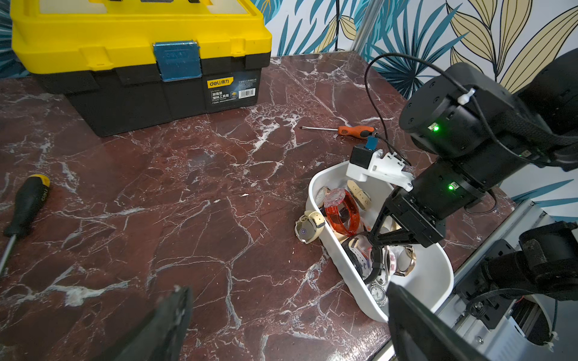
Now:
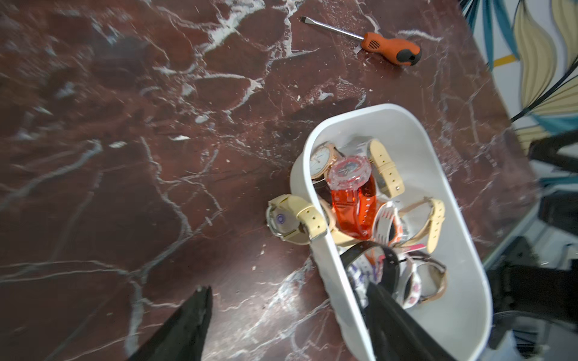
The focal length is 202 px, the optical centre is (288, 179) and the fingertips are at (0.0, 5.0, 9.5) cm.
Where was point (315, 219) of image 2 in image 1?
[319, 217]
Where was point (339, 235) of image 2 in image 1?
[337, 234]
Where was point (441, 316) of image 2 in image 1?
[418, 279]
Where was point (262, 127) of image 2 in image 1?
[285, 184]
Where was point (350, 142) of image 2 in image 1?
[339, 185]
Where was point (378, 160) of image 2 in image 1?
[352, 189]
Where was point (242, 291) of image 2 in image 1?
[283, 274]
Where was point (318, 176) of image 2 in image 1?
[321, 205]
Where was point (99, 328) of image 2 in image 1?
[213, 290]
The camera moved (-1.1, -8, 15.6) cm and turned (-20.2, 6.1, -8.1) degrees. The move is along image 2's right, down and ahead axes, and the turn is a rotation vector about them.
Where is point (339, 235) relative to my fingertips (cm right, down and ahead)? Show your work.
Same point in image 1: (337, 234)
Lens distortion: small
Corrected for the turn = (337, 234) rotated by (20.2, -6.1, 8.1) degrees = (310, 166)
Disparity in y = 166 - 235 = -69 px
Pixels from centre = 166 - 179 = -13 px
Depth = (focal length · move down - pixels from centre · move ahead) / disparity = (202 · (-8) - (-13) · 15.6) / (-69) = (-1616 - (-202.8)) / (-69) = -1413.2 / (-69) = 20.5 cm
Right of the camera ≈ 5.2 cm
Down from the camera ≈ 5.3 cm
From the fingertips = (right, down, depth) - fingertips = (5.2, 5.3, 20.5) - (0.0, 5.0, 9.5) = (5.2, 0.3, 11.0) cm
Between the fingers? no
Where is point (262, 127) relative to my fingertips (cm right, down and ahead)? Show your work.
Same point in image 1: (285, 184)
Lens distortion: small, but non-square pixels can throw off triangulation
Estimated depth ≈ 22.7 cm
Right of the camera ≈ -2.9 cm
Down from the camera ≈ -5.5 cm
From the fingertips = (right, down, depth) - fingertips = (-2.9, -5.5, 22.7) - (0.0, 5.0, 9.5) = (-2.9, -10.5, 13.2) cm
Between the fingers? no
